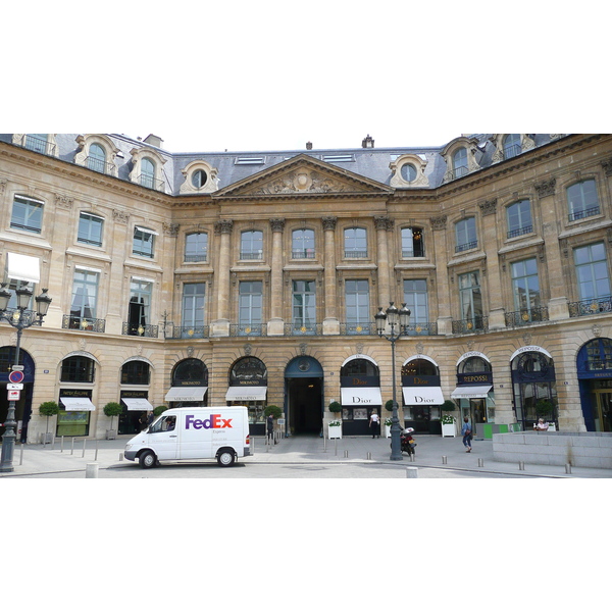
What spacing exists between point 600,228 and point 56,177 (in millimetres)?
30760

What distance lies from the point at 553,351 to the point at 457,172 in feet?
44.5

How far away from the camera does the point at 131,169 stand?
33562mm

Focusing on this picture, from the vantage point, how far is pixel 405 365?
31.5 m

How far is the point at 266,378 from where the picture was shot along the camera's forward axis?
3117 centimetres

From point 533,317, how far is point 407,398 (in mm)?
8757

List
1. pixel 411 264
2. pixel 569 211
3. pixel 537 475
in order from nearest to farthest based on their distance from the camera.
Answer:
pixel 537 475 → pixel 569 211 → pixel 411 264

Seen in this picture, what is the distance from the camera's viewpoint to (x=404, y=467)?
57.9 feet

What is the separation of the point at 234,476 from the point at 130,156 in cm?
2669

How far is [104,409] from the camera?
2884 cm

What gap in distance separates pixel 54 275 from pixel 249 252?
39.8ft

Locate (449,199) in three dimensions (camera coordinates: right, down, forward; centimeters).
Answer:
(967, -719, 3303)

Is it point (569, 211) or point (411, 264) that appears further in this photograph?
point (411, 264)

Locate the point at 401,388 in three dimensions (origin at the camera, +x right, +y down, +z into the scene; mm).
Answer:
(6006, 5171, 30828)

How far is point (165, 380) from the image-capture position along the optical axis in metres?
32.1

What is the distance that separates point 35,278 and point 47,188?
18.3ft

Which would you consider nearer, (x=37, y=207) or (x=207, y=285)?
(x=37, y=207)

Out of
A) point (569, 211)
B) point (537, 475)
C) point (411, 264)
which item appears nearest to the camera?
point (537, 475)

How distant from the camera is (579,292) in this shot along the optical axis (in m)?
26.4

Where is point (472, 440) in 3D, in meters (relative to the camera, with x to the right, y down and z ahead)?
(9.13, 7.34, 26.80)

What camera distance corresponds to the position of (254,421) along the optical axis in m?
31.0

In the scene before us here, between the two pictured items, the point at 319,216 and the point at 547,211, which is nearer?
the point at 547,211

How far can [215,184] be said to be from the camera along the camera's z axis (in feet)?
115
